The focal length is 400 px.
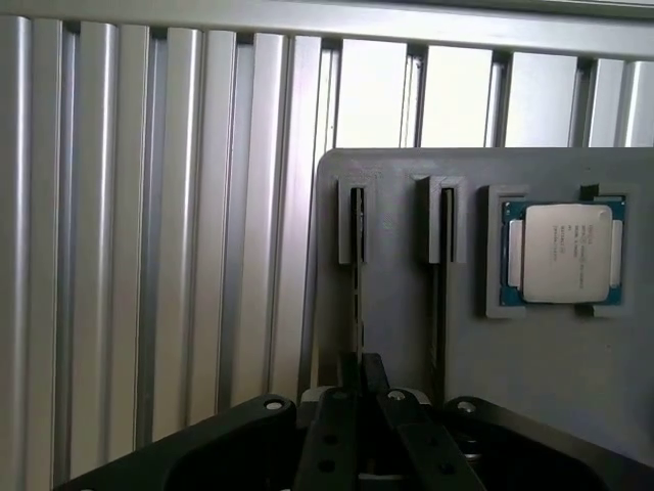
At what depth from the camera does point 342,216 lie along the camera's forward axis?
16.7 centimetres

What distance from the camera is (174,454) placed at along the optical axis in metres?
0.08

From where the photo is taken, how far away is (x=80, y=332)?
0.632ft

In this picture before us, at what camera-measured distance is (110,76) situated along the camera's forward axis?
0.610ft

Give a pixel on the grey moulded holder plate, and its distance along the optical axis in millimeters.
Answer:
[400,307], 185 millimeters

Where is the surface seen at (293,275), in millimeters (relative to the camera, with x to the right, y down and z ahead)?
(-15, 12, 192)

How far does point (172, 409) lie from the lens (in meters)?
0.20

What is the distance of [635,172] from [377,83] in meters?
0.12

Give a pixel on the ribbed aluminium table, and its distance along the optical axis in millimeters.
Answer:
(154, 257), 193 millimeters

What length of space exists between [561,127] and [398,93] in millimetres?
78

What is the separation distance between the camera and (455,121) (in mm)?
187

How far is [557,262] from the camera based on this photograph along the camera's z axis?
0.557 ft

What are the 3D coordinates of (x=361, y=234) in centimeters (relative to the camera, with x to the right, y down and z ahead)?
(1.4, -0.6, 16.3)

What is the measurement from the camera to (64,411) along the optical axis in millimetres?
196

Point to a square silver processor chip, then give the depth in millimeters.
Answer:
(561, 251), 170 millimeters

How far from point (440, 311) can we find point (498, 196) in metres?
0.06

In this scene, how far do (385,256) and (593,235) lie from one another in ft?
0.29
